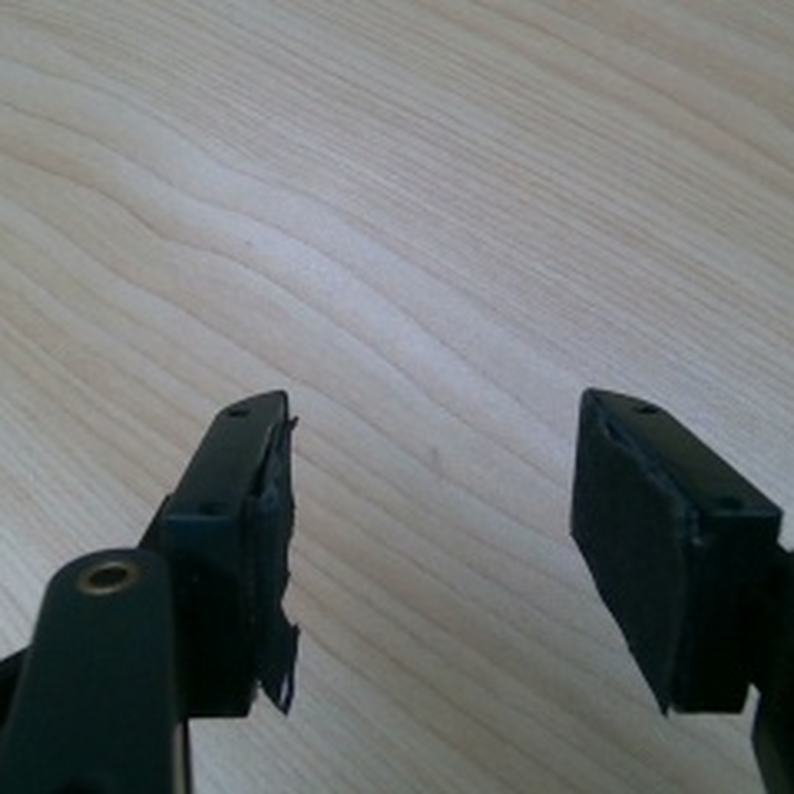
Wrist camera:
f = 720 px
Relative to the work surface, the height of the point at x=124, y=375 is 0.0 cm.
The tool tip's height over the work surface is 5.0 cm.
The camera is 15.7 cm above the work surface.
